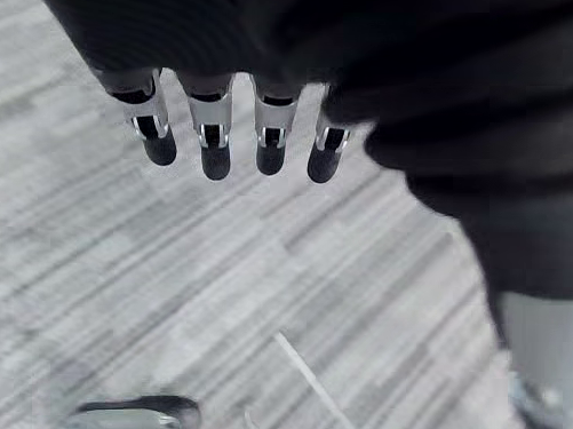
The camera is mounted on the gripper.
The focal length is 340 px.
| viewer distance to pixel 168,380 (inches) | 22.5 |
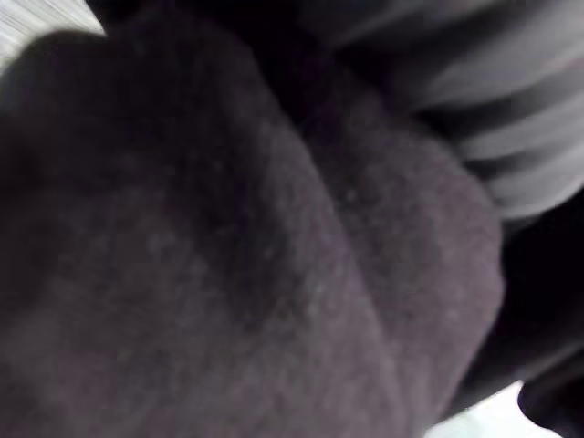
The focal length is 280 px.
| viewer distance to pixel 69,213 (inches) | 2.8 |
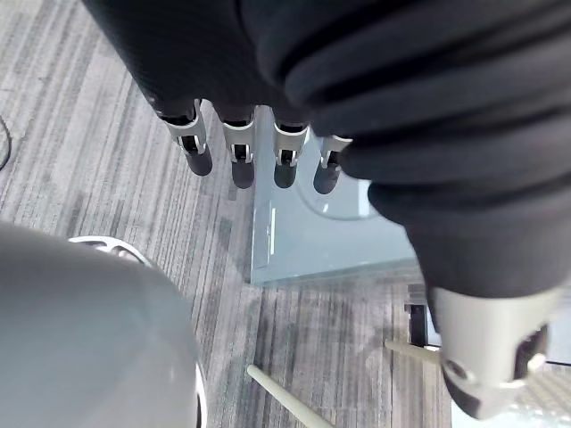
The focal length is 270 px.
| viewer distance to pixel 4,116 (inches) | 20.5 |
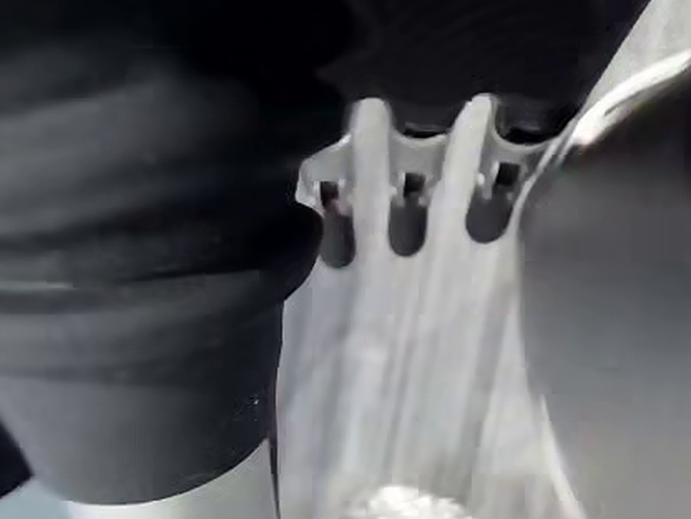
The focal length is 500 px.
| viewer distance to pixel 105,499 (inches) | 2.7 |
